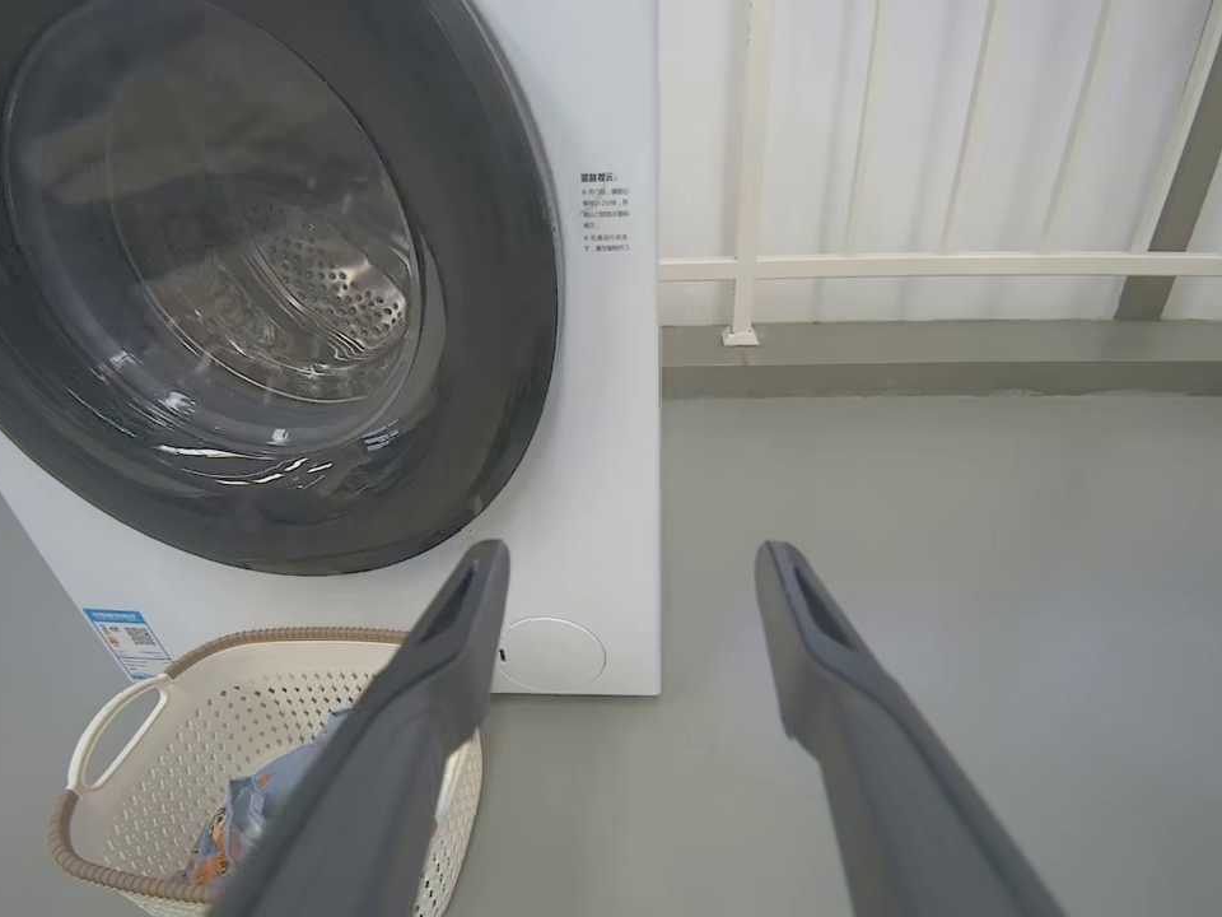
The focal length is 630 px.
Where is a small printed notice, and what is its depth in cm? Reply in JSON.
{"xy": [603, 192], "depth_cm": 37.1}
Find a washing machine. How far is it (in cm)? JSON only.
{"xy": [247, 231], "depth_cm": 45.0}
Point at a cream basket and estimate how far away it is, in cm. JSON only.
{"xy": [252, 689], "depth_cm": 57.1}
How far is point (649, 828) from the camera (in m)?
0.520
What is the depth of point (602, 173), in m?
0.365
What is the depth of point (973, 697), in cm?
61.1
